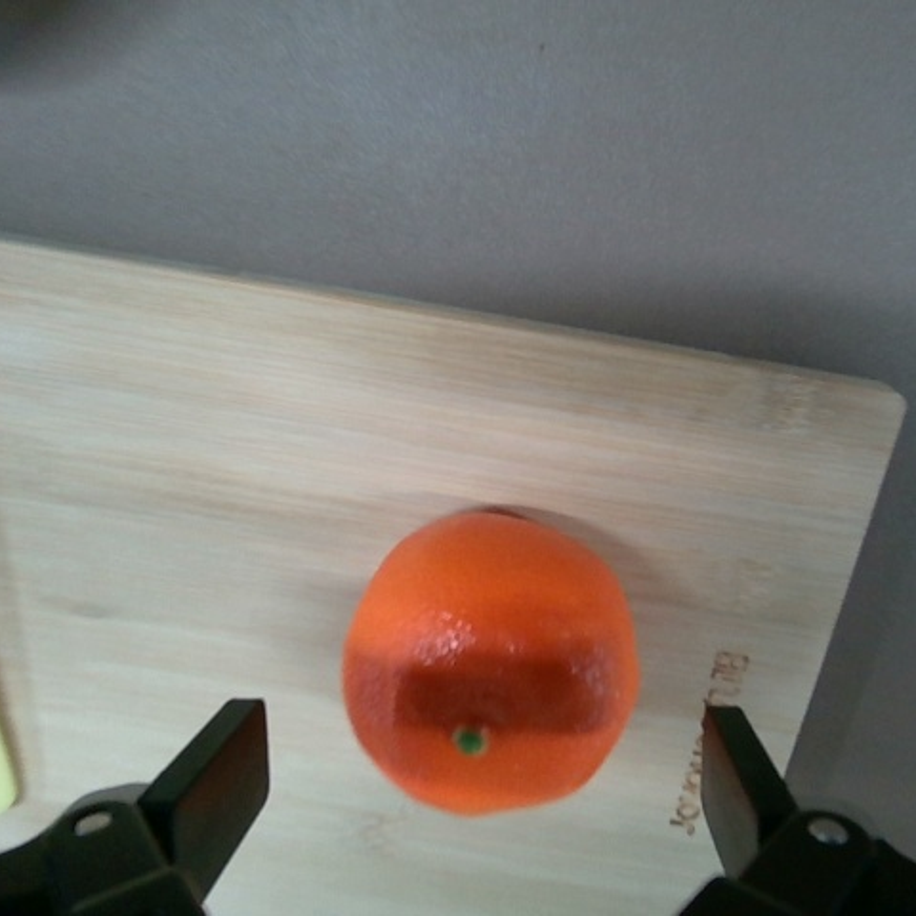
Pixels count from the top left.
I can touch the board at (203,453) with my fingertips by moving 8.3cm to the left, 6.2cm up and 5.1cm forward.
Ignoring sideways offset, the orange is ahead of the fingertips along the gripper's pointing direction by 0.5cm.
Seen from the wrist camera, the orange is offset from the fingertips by 0.1cm to the right.
